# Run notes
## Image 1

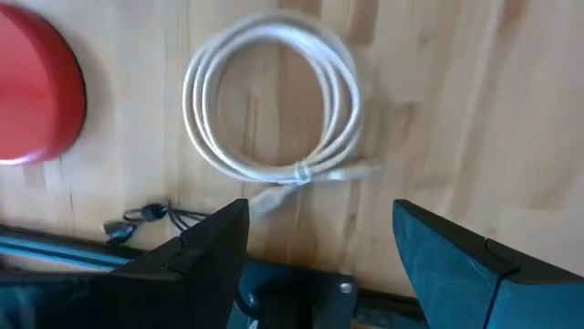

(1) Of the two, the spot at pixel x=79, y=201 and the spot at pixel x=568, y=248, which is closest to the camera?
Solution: The spot at pixel x=568, y=248
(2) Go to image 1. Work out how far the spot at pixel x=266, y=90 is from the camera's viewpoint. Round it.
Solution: 26 cm
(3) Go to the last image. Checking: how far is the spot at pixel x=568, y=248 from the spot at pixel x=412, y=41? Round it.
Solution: 23 cm
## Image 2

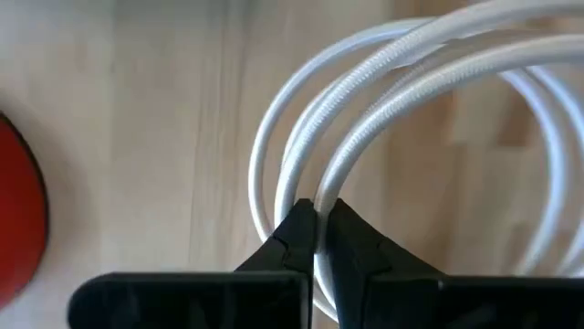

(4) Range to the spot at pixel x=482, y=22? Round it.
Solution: 8 cm
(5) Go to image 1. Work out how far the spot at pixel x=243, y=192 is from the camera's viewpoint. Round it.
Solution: 28 cm
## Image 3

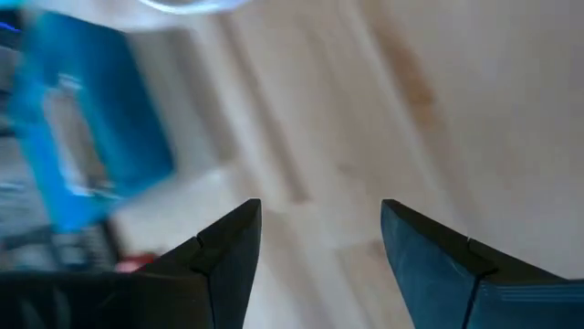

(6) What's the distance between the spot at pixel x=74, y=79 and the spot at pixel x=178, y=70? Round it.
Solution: 10 cm
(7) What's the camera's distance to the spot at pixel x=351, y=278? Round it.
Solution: 21 cm
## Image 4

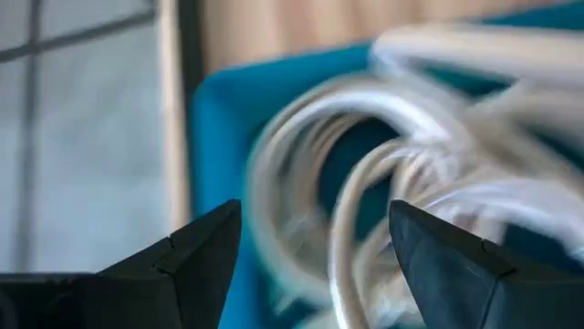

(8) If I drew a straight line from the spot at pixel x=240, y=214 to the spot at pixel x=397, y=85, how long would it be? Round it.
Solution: 11 cm
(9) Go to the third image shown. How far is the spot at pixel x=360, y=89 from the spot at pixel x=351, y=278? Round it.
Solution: 13 cm
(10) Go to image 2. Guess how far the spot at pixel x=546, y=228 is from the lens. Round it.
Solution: 16 cm
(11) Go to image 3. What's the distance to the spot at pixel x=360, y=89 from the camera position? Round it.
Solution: 18 cm
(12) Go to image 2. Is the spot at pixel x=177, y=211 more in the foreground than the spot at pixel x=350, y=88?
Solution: No
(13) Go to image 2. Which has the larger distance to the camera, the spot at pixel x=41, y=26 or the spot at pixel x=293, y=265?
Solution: The spot at pixel x=41, y=26
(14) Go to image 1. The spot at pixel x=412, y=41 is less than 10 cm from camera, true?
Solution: No
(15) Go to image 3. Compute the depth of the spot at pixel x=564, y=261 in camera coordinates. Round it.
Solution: 14 cm
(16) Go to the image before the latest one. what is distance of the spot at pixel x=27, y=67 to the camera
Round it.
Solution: 33 cm
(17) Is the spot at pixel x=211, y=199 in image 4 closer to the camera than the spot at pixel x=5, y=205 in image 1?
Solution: Yes
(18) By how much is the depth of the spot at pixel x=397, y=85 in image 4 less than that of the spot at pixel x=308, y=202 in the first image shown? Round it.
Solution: 11 cm
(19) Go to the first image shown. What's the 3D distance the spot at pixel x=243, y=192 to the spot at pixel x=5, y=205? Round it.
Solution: 26 cm
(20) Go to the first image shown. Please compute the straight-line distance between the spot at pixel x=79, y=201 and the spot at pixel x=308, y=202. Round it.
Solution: 24 cm
